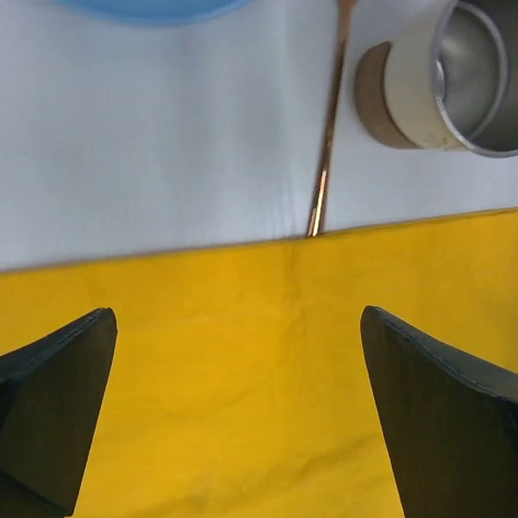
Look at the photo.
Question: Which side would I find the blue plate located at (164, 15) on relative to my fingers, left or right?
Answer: left

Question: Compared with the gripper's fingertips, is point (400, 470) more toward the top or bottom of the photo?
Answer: bottom

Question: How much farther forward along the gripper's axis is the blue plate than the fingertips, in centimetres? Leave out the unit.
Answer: 13.7

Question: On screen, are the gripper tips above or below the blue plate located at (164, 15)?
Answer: below

